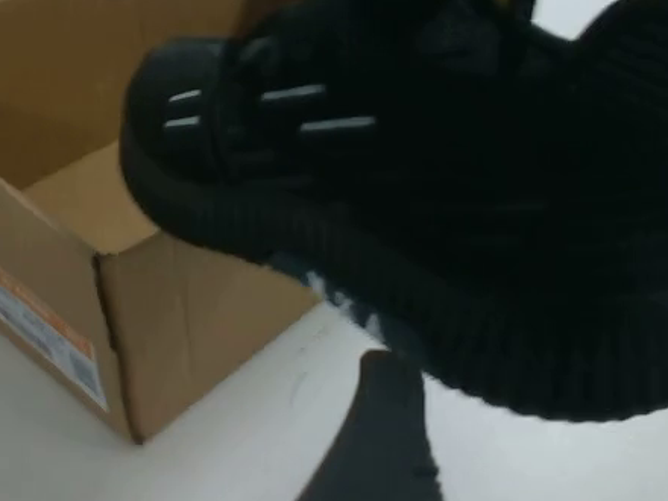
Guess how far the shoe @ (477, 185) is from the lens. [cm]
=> 26.3 cm.
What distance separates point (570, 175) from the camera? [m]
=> 0.251 m.
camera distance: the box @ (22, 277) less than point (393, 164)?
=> Nope.
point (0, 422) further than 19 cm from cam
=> Yep.
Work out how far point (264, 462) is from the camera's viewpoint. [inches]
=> 17.7 in.
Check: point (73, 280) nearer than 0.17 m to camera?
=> Nope.
